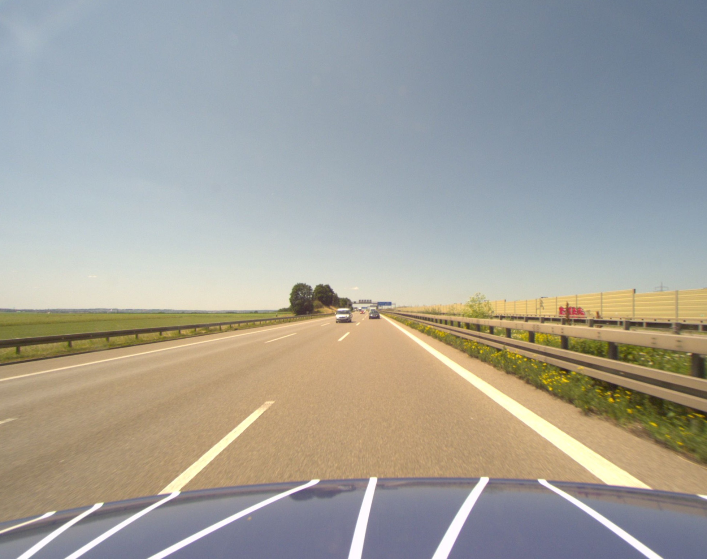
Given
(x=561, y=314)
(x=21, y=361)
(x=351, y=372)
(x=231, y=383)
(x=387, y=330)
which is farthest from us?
(x=561, y=314)

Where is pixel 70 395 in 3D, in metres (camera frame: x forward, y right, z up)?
(7.33, -6.13, -2.53)

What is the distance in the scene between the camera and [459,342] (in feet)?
37.8

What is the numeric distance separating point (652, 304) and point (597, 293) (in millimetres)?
8301

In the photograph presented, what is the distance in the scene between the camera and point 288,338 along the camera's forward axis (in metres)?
20.0

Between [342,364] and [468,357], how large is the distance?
394 cm

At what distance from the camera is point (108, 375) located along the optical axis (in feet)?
31.3

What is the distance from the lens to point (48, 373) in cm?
1028

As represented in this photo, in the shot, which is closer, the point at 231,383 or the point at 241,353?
the point at 231,383

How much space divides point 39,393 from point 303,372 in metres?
5.79

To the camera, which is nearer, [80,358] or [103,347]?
[80,358]

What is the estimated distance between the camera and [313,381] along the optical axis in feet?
25.2

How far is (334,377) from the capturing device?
26.3ft

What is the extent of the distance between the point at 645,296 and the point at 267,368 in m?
39.8

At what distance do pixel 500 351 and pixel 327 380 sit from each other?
4.46 m

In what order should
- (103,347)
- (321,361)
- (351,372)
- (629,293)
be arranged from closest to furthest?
(351,372) → (321,361) → (103,347) → (629,293)

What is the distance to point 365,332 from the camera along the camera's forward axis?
23.0 m

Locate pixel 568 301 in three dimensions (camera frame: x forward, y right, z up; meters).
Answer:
(45.58, 31.24, -3.20)

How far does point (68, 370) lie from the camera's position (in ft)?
35.3

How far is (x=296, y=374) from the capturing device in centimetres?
870

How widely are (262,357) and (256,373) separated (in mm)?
2994

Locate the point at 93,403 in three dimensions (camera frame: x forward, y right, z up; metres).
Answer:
(6.54, -5.06, -2.42)
